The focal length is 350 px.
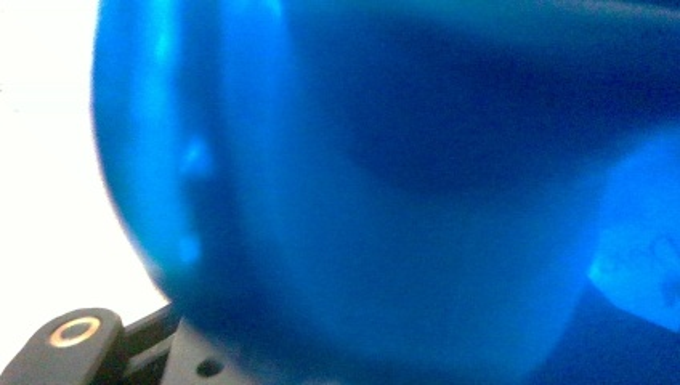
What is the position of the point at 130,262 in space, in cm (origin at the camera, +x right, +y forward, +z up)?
(-11.6, 19.2, -3.9)

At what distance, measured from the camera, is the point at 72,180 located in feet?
0.715

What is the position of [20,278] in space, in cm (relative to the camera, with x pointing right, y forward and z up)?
(-17.8, 19.2, -4.7)

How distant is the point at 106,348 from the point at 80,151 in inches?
8.91

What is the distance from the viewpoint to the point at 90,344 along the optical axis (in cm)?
5.3

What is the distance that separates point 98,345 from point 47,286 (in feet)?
0.608

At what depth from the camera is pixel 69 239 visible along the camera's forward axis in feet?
0.657

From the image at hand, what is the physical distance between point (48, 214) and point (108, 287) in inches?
2.65

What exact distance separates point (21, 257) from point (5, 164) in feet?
0.239

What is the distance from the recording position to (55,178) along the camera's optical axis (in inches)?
8.62

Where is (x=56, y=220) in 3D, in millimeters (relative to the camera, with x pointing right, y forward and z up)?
(-169, 206, -17)

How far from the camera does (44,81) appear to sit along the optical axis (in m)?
0.259

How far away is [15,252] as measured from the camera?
19.9 cm

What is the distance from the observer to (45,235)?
0.203 meters

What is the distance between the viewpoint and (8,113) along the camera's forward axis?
246 millimetres

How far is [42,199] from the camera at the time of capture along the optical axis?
0.213 m
